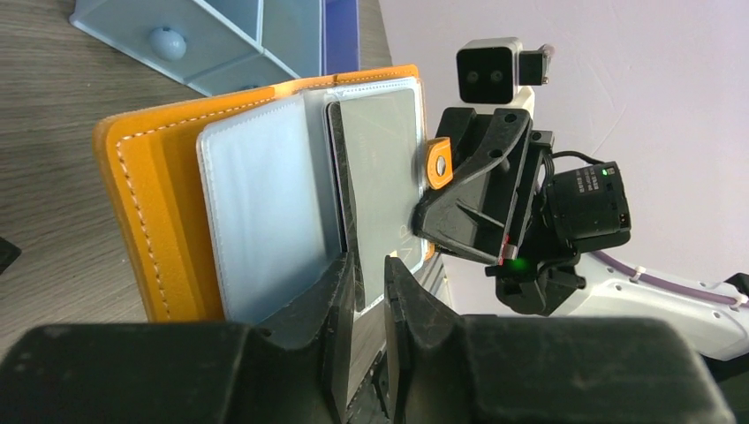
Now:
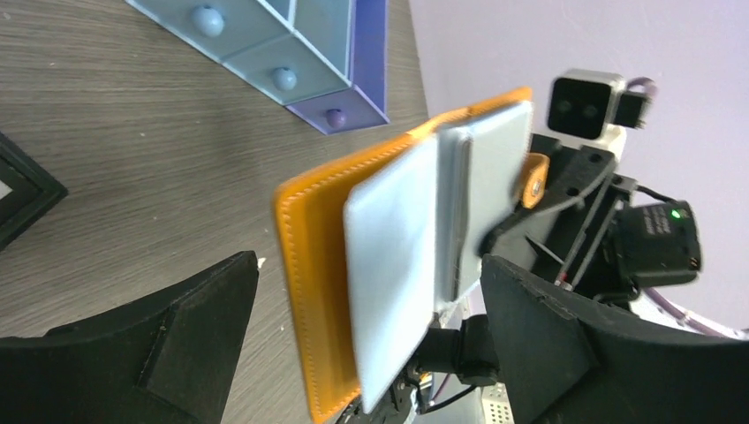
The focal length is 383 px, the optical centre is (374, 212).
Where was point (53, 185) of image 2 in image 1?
[2, 245]
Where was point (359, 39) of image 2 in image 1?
[330, 45]
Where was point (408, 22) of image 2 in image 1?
[378, 20]
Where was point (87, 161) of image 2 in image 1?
[42, 208]
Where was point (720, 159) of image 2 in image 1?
[686, 148]
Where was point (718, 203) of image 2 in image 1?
[685, 191]
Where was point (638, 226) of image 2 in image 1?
moved
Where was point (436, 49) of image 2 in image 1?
[408, 47]
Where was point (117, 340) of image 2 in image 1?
on the gripper
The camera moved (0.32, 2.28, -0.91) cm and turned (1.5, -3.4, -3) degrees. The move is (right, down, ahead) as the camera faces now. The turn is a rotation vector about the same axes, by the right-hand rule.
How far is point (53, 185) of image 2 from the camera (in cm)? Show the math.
Match in image 1: (2, 245)
Lens distortion: small
Corrected for the turn = (2, 245) rotated by (-1.5, 3.4, 3) degrees = (42, 235)
Shift in y = 235 − 185 = 50 px
Pixels from centre = 235 − 212 = 23 px
Depth = (focal length × move down − pixels from centre × move ahead) / shift = (383 × 2.28 − 23 × (-0.91)) / 50 = (873.24 − (-20.93)) / 50 = 894.17 / 50 = 17.9 cm
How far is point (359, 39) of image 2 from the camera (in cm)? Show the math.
Match in image 1: (330, 45)
Lens distortion: small
Corrected for the turn = (330, 45) rotated by (-1.5, 3.4, 3) degrees = (362, 56)
Shift in y = 56 − 39 = 17 px
Pixels from centre = 56 − 212 = -156 px
Depth = (focal length × move down − pixels from centre × move ahead) / shift = (383 × 2.28 − (-156) × (-0.91)) / 17 = (873.24 − 141.96) / 17 = 731.28 / 17 = 43.0 cm
